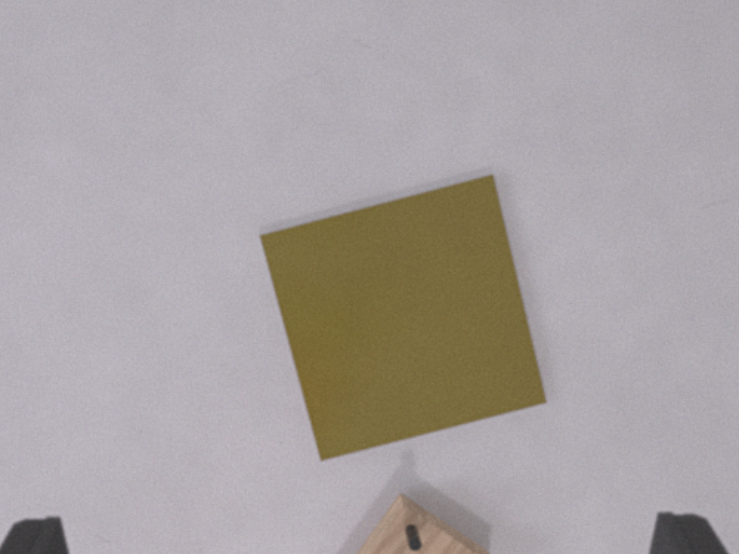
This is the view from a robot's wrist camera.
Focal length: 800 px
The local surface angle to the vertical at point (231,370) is 90 degrees.
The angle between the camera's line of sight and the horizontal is 84 degrees.
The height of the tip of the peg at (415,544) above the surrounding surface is 1.6 centimeters.
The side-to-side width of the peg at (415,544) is 0.6 centimeters.
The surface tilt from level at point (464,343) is 0 degrees.
